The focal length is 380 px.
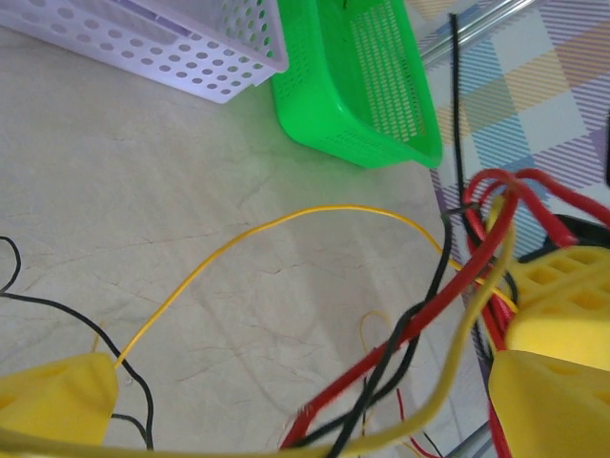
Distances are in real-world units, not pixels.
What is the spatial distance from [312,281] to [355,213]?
0.452 ft

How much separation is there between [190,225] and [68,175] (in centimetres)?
9.1

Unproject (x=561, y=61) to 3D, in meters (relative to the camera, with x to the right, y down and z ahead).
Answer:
(0.472, -0.303, 0.666)

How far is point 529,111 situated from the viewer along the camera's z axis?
0.69 metres

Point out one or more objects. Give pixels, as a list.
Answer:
- cables (410,329)

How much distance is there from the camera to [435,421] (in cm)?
47.8

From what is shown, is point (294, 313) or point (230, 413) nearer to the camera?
point (230, 413)

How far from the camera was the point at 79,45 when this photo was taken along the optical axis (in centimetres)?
25.9

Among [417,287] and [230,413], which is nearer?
[230,413]

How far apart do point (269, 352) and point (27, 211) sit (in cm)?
20.3

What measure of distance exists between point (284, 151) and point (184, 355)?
9.47 inches

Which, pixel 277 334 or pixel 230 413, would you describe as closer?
pixel 230 413

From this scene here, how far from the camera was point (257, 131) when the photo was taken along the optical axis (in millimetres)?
391

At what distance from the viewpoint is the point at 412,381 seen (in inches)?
18.31

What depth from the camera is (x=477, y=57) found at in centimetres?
76.7

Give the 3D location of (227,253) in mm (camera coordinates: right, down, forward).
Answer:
(-61, 19, 317)

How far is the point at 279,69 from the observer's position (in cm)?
30.9

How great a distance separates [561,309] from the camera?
130 mm
